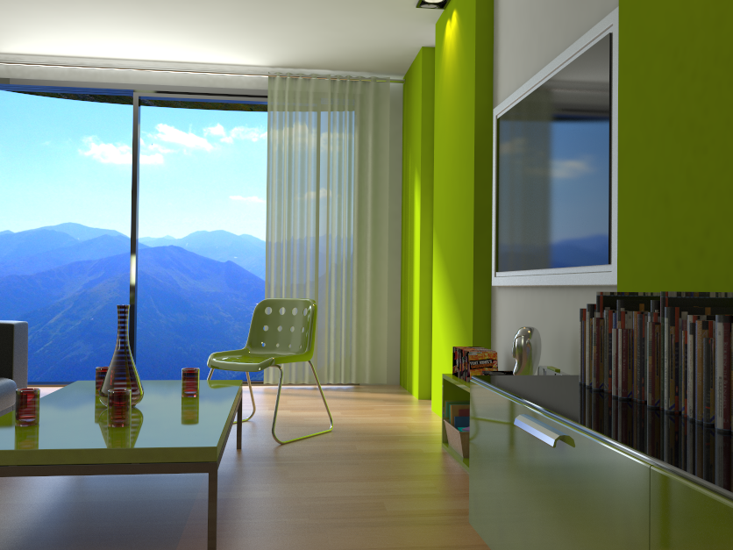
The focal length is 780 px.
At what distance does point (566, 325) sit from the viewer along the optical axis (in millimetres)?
3093

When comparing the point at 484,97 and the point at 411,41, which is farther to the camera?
the point at 411,41

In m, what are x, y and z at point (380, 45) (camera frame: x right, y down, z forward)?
(0.10, -1.71, 5.79)

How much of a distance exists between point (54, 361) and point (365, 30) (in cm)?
859

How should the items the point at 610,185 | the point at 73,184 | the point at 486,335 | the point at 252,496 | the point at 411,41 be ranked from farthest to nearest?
the point at 73,184, the point at 411,41, the point at 486,335, the point at 252,496, the point at 610,185

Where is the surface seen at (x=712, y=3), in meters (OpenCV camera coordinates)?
(0.85, -0.67, 1.89)

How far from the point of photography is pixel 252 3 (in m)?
5.00

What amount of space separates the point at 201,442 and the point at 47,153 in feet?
35.3

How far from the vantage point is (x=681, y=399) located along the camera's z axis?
4.99 ft

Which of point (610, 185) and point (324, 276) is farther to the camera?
point (324, 276)

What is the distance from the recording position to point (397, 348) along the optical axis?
665 centimetres

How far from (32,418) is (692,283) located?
211 cm

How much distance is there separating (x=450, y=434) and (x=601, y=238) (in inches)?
62.6

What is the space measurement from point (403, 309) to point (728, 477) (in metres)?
5.49

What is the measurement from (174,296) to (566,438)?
456 inches

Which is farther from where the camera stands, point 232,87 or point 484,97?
point 232,87

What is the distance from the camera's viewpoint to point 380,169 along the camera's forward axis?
21.4 ft

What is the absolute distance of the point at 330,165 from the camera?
6519 millimetres

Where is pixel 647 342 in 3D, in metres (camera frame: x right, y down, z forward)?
(0.58, 0.14, 1.61)

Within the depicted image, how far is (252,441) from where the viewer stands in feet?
13.6

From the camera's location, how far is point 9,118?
11.6 m

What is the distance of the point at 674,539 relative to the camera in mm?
1036

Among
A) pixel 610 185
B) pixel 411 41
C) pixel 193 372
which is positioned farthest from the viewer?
pixel 411 41
